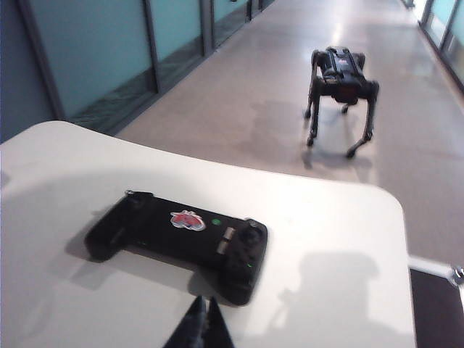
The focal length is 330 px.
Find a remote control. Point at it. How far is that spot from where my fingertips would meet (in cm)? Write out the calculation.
Where the fingertips would meet: at (205, 301), depth ≈ 9.6 cm
Remote control: at (182, 235), depth ≈ 41.7 cm
Ahead = object depth − fingertip depth = 41.7 − 9.6 = 32.1 cm
Right of the fingertips ≈ -5.9 cm
Down from the fingertips ≈ 4.2 cm
Distance = √(ahead² + right² + down²) = √(32.1² + (-5.9)² + 4.2²) = 32.9 cm
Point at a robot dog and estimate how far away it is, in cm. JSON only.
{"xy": [341, 90], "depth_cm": 161.9}
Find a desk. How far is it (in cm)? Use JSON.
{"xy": [326, 240], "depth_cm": 45.3}
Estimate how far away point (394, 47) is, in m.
3.571
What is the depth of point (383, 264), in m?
0.422
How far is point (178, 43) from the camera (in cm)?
262.2
